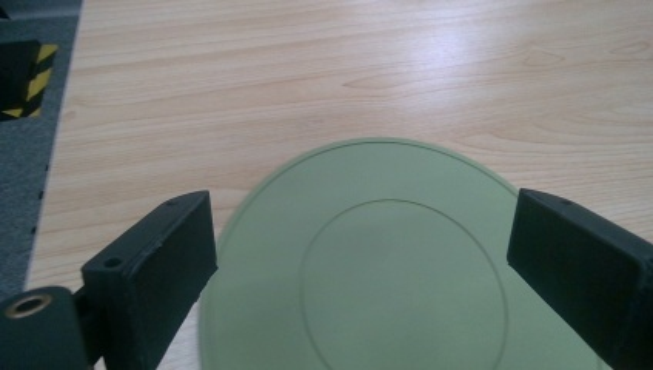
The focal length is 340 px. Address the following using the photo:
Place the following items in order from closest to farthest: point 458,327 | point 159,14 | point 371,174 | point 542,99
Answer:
point 458,327
point 371,174
point 542,99
point 159,14

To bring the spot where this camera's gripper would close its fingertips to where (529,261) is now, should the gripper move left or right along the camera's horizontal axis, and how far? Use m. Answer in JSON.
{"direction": "right", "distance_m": 0.044}

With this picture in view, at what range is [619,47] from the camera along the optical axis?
237mm

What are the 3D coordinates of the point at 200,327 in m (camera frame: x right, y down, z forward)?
(-0.049, 0.055, 0.128)

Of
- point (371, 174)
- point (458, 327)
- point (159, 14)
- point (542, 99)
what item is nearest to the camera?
point (458, 327)

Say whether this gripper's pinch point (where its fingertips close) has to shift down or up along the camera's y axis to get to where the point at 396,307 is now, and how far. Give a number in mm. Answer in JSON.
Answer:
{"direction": "down", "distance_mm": 42}

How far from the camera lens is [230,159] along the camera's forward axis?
0.173m

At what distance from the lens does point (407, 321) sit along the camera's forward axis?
133 millimetres

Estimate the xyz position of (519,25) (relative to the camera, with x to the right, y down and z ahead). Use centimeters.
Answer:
(14.3, -11.8, 24.6)

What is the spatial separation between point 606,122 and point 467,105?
8.3 cm

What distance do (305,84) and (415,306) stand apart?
5.47 inches

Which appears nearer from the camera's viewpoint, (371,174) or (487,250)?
(487,250)

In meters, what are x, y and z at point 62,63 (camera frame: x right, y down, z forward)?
(-0.796, -0.365, 0.998)

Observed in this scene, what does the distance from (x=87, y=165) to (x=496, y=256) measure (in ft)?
0.661

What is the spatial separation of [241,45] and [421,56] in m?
0.120

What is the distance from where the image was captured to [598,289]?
0.069 m

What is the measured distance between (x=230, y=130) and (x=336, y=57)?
0.284ft

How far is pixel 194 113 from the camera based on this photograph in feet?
0.618

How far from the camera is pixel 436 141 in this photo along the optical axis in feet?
0.607

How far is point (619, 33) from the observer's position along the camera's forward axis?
9.68 inches

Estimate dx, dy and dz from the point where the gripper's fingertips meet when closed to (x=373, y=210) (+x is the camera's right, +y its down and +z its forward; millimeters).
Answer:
(13, 5, 47)

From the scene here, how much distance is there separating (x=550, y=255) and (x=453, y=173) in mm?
93

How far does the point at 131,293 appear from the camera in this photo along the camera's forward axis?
59 mm

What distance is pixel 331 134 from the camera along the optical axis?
0.184 meters

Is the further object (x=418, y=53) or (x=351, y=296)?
(x=418, y=53)

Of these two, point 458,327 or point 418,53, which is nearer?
point 458,327

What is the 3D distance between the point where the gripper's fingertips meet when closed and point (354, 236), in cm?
4.3
